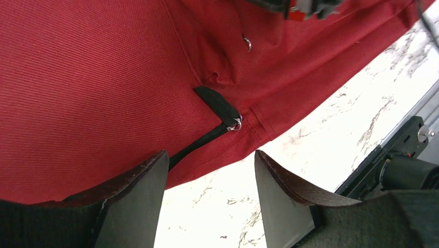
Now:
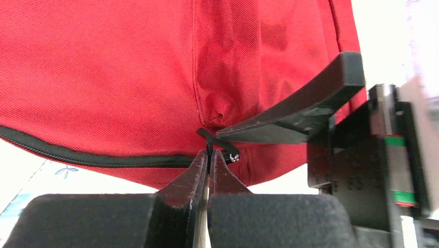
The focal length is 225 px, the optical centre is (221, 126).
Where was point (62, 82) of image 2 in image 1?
out of view
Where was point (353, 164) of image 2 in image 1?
moved
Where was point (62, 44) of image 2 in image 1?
out of view
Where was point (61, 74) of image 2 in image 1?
out of view
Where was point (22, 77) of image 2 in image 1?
out of view
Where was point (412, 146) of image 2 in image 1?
moved
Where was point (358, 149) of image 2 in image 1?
moved
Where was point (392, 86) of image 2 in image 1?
moved
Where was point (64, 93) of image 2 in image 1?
out of view
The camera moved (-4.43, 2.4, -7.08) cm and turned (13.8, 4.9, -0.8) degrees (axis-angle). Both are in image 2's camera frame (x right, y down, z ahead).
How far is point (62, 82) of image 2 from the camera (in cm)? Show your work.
In image 1: out of view, so can't triangulate
Depth ≈ 15.4 cm
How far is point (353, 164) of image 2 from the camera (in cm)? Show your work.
In image 1: it moved, so can't triangulate
Depth ≈ 11.2 cm
